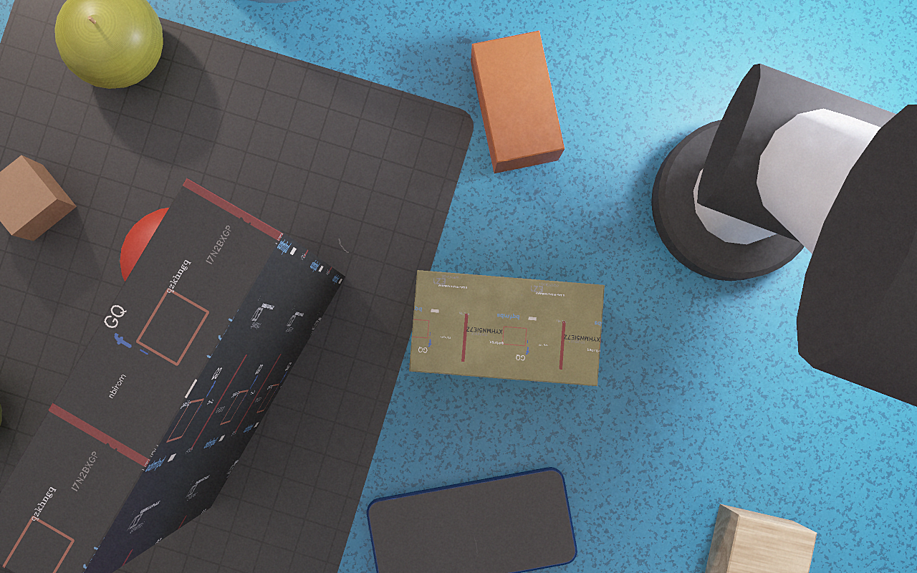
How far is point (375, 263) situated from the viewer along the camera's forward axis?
804mm

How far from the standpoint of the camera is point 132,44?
29.62 inches

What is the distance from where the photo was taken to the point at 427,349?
2.359 feet

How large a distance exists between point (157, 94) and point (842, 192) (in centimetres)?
57.2

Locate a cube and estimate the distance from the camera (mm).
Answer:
(31,199), 764 mm

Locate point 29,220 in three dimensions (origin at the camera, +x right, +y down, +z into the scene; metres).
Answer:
(-0.302, -0.047, 0.763)

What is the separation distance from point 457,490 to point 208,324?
1.102 feet

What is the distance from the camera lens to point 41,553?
1.615 ft

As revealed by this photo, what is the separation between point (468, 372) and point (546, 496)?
131 mm

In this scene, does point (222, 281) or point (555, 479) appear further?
point (555, 479)

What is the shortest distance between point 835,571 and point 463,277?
0.354 metres

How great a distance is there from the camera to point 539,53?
76.5cm

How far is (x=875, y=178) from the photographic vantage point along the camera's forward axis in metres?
0.348

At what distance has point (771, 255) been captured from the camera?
0.772 metres

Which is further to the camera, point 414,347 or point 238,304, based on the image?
point 414,347

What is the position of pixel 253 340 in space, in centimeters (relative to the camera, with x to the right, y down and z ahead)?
(-11.0, 2.9, 58.3)

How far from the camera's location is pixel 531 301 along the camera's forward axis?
721 mm

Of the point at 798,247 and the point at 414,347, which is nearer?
the point at 414,347
